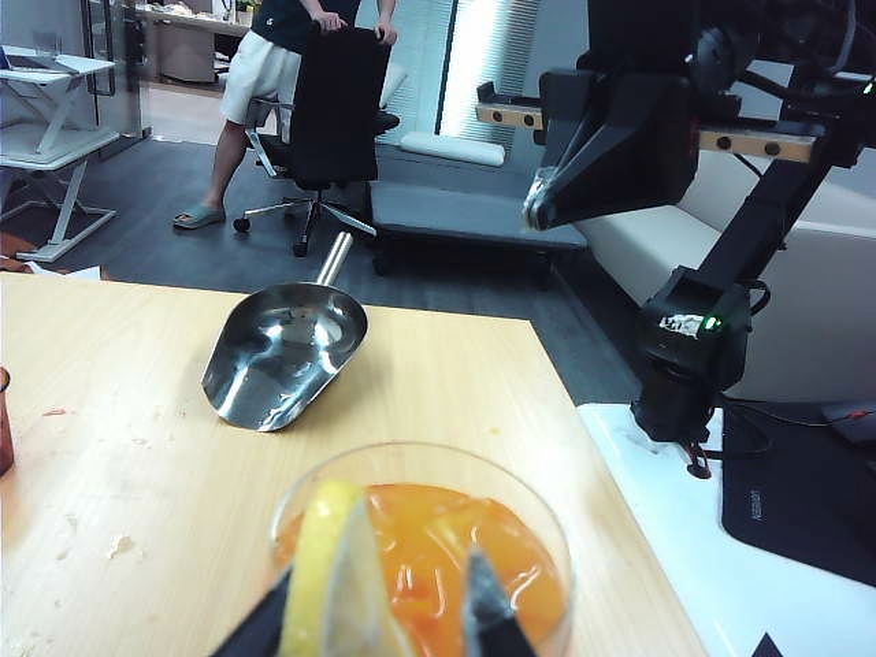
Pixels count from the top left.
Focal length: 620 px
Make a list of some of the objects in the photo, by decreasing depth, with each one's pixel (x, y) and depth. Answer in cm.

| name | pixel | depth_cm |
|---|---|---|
| green slipper | [200, 215] | 314.0 |
| white folding desk | [47, 147] | 254.2 |
| metal scoop | [284, 344] | 57.6 |
| black mat | [810, 500] | 50.2 |
| white folding desk | [734, 593] | 40.9 |
| orange liquid | [424, 534] | 14.5 |

